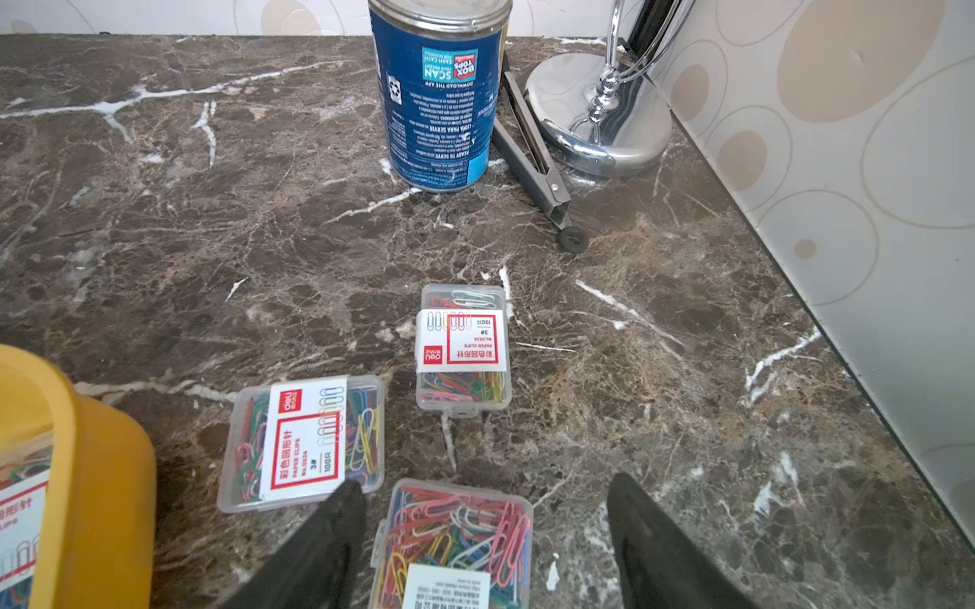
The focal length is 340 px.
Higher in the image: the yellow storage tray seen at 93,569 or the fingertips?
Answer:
the fingertips
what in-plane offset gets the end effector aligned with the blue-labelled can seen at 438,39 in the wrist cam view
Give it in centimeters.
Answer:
2.7 left, 12.4 up
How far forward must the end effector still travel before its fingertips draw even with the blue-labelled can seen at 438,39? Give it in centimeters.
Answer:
15.8
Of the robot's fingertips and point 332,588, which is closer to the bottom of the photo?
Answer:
point 332,588
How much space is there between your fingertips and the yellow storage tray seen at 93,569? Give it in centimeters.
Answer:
13.6
